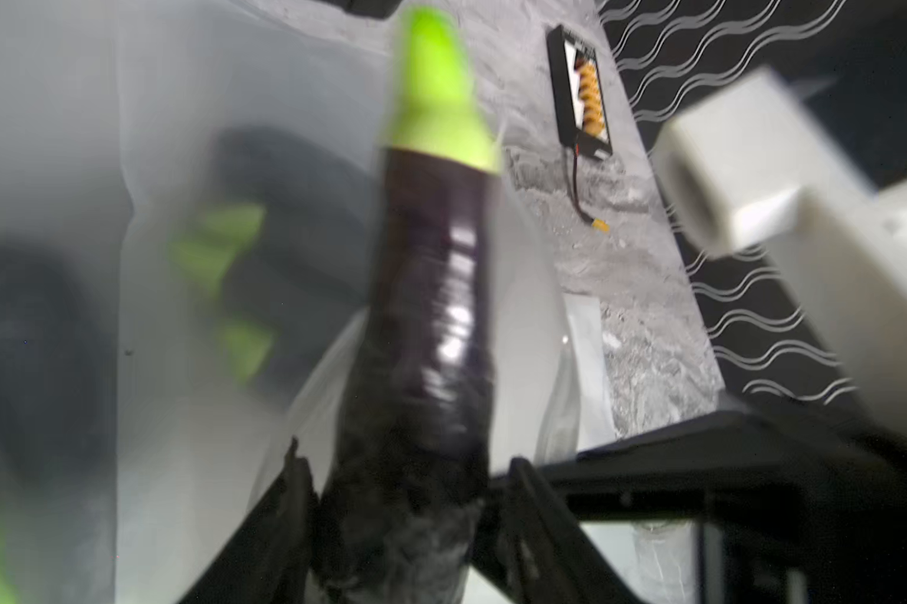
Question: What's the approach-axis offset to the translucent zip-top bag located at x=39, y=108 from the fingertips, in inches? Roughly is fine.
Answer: About 5 inches.

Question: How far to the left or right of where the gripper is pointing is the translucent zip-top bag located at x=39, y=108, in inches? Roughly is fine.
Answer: Maybe 7 inches left.

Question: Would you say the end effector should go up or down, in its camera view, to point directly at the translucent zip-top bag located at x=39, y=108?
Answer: Up in the wrist-cam view.

